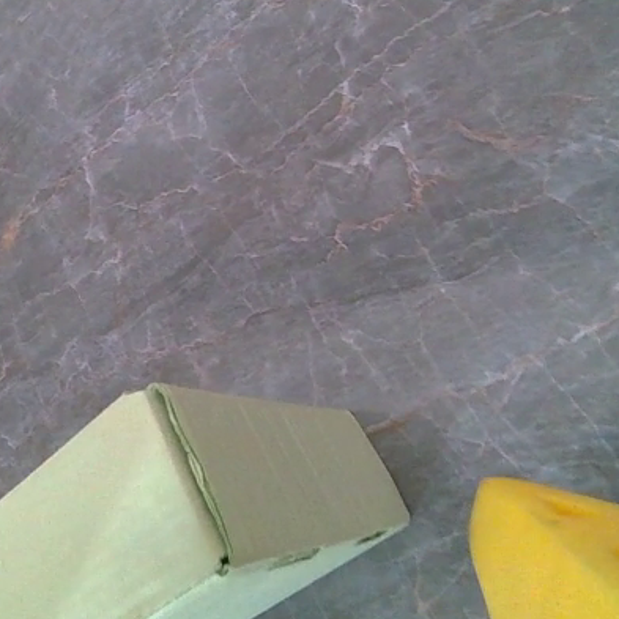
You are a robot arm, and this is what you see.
<question>what sideways move puts the gripper in line with the paper box located at (x=192, y=509) (centimeters)? Answer in JSON. Count right as positive.</question>
<answer>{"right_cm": -0.6}</answer>
<question>Relative to the claw's center line in the wrist camera, how far up or down is the paper box located at (x=192, y=509) (centimeters)? Answer in JSON. Positive means down.</question>
<answer>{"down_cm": 1.7}</answer>
